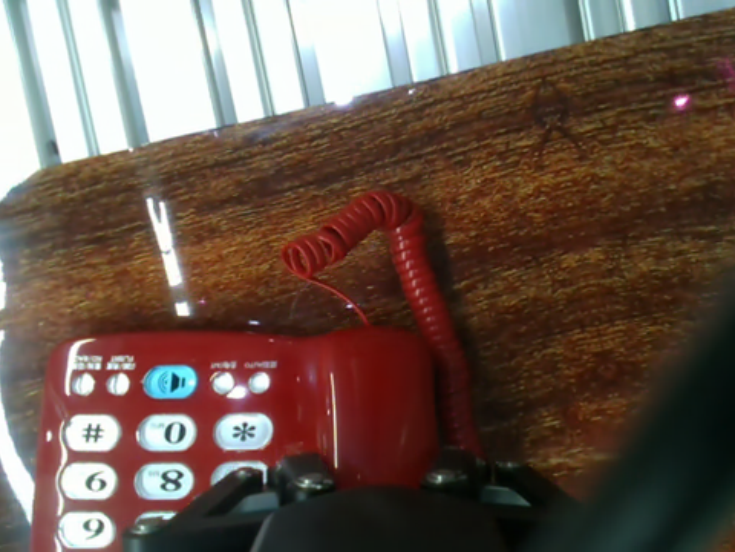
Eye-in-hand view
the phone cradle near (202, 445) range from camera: 11.0 in.
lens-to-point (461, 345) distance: 12.2 in.
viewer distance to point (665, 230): 11.9 in.
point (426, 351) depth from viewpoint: 11.0 in.
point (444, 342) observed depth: 11.8 in.
